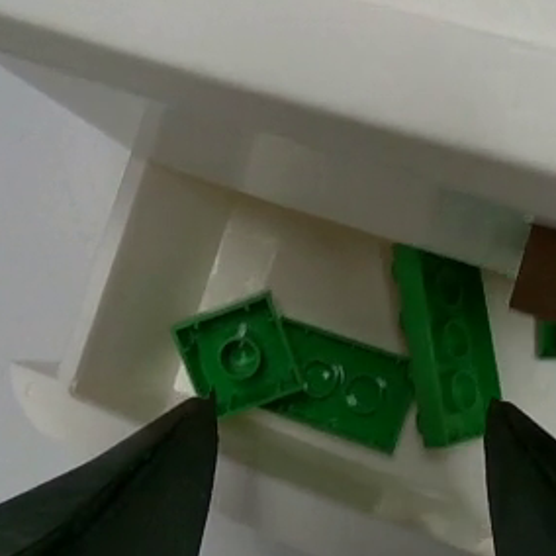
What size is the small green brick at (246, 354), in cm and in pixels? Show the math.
Actual span ≈ 3.1 cm
Opposite edges: (190, 373), (286, 341)
Apparent span = √((286 − 190)² + (373 − 341)²) = 101 px
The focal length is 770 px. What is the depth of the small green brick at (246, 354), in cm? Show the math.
Distance = focal length × actual span / apparent span = 770 × 3.1 / 101 = 23.6 cm
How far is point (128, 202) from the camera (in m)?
0.210
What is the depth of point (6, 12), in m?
0.110
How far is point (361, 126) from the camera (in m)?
0.105
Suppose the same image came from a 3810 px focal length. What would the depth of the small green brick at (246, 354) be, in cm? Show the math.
Distance = focal length × actual span / apparent span = 3810 × 3.1 / 101 = 116.9 cm
